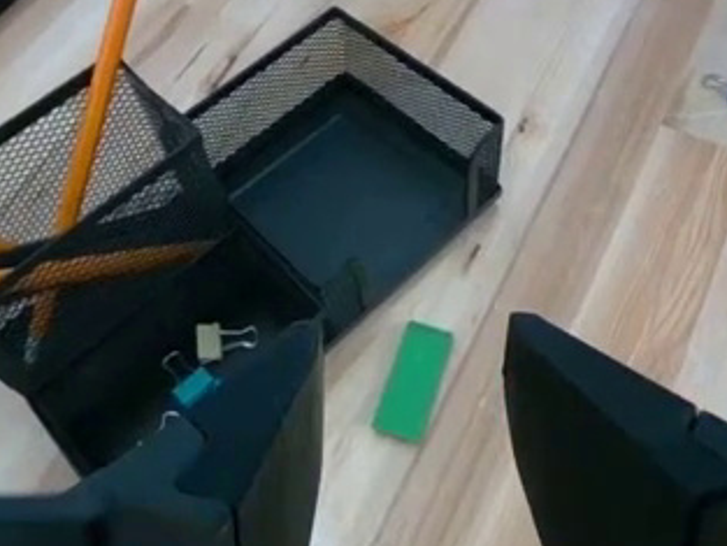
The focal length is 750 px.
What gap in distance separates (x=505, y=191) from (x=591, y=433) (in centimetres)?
27.6

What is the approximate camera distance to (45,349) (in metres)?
0.27

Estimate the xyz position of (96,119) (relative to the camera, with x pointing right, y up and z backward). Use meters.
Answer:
(-0.094, 0.054, -0.259)

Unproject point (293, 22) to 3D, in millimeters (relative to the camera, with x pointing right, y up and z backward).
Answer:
(-38, 137, -403)

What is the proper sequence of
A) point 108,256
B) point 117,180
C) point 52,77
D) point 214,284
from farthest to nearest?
point 52,77 > point 214,284 > point 117,180 > point 108,256

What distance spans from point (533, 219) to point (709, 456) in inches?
10.90

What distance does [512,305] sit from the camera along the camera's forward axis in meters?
0.32

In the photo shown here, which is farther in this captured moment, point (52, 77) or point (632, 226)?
point (52, 77)

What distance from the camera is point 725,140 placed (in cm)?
34.9

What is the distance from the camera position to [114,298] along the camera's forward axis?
0.905 ft

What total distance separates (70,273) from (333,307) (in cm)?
9.7

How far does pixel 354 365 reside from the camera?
0.31 metres

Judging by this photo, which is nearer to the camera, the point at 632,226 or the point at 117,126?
the point at 117,126

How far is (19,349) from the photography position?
0.25 meters

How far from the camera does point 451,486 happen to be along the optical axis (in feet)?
0.94

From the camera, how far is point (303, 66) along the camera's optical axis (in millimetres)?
346

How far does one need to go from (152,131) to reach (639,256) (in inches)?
8.19
